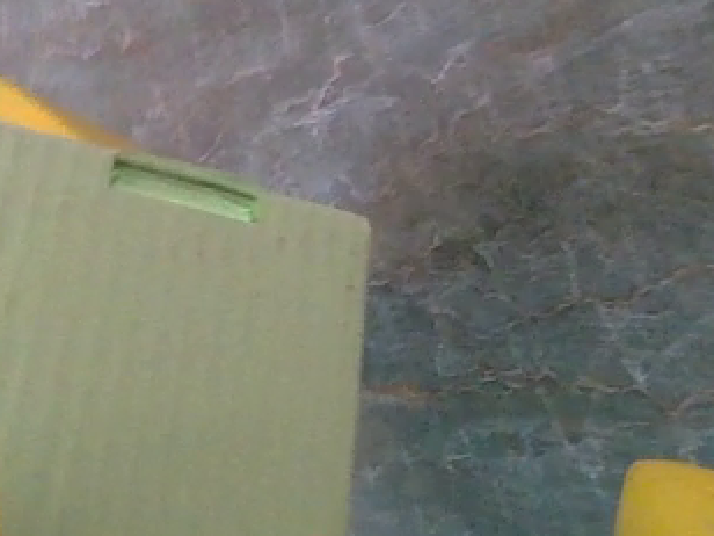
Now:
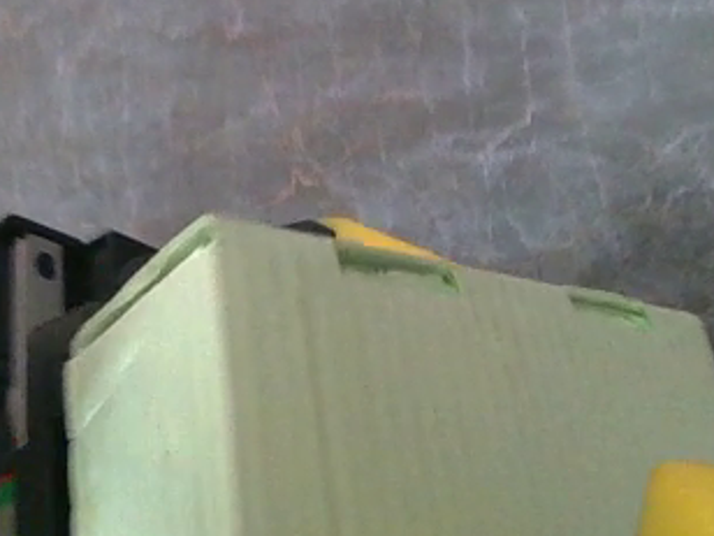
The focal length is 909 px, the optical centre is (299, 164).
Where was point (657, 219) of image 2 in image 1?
[445, 148]
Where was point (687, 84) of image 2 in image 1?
[444, 8]
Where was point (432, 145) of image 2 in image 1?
[274, 115]
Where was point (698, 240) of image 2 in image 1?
[479, 162]
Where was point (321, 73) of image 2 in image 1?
[188, 65]
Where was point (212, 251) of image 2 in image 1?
moved
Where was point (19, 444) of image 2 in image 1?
out of view
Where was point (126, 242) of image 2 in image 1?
moved
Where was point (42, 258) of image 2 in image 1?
out of view
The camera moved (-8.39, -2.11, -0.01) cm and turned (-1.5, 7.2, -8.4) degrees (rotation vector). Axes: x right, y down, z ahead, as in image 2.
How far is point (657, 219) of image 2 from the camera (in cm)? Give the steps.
Same point in image 1: (445, 148)
Lens distortion: small
Corrected for the turn = (445, 148) rotated by (1.5, -7.2, 8.4) degrees = (332, 138)
Disparity in x = 332 - 657 = -325 px
Pixels from centre = 332 - 299 = 33 px
Depth = (focal length · move right - pixels from centre · move ahead) / disparity = (909 · (-8.39) - 33 · (-0.01)) / (-325) = (-7626.51 - (-0.33)) / (-325) = -7626.18 / (-325) = 23.5 cm
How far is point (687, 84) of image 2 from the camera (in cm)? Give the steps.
Same point in image 1: (444, 8)
Lens distortion: small
Corrected for the turn = (444, 8) rotated by (1.5, -7.2, 8.4) degrees = (352, 0)
Disparity in x = 352 - 687 = -335 px
Pixels from centre = 352 - 299 = 53 px
Depth = (focal length · move right - pixels from centre · move ahead) / disparity = (909 · (-8.39) - 53 · (-0.01)) / (-335) = (-7626.51 - (-0.53)) / (-335) = -7625.98 / (-335) = 22.8 cm
